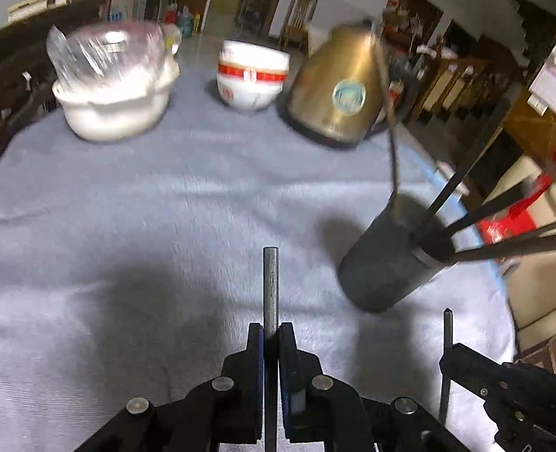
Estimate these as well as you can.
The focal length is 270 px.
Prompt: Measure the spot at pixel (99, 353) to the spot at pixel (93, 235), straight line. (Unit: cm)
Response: about 11.8 cm

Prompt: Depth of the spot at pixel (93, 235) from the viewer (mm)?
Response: about 222 mm

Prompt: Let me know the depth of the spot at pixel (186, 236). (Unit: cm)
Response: about 25.4 cm

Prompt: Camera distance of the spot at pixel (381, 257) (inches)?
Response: about 8.5 in

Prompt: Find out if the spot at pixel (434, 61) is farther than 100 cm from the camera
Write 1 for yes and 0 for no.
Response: 1

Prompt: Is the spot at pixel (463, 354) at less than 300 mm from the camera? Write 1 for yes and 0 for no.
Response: 1

